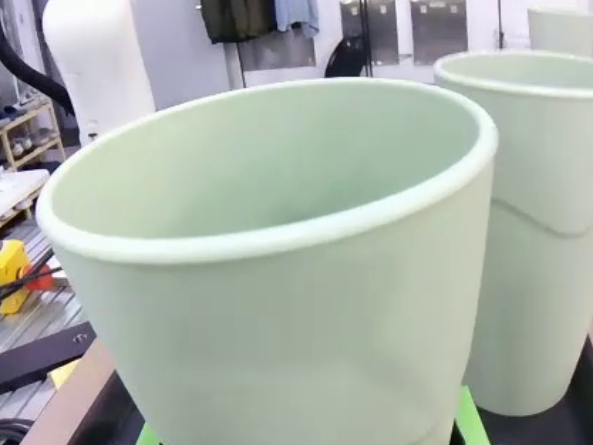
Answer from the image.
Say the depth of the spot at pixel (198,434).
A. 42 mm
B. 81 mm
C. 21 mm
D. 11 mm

B

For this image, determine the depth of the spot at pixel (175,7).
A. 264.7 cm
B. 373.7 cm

B

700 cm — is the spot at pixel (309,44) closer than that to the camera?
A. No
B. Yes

B

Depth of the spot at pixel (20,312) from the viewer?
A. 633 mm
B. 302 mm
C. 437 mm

A

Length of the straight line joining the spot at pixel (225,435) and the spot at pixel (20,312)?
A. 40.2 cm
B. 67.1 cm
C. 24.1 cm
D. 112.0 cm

B

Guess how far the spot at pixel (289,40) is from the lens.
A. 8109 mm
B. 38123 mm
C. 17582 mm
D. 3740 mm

D

